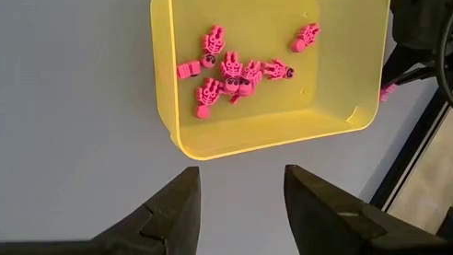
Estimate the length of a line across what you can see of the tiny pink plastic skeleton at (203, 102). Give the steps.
True size ~ 3.4 cm
Edge pixels: (197, 115), (215, 79)
Size in the image = sqrt((215 - 197)**2 + (115 - 79)**2) = 40 px
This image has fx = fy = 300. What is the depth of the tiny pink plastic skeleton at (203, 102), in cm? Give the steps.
Distance = focal length * true size / size in the image = 300 * 3.4 / 40 = 25.5 cm
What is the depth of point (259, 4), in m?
0.258
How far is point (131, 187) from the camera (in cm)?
24.8
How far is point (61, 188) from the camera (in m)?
0.224
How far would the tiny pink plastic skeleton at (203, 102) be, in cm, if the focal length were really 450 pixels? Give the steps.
Distance = focal length * true size / size in the image = 450 * 3.4 / 40 = 38.2 cm
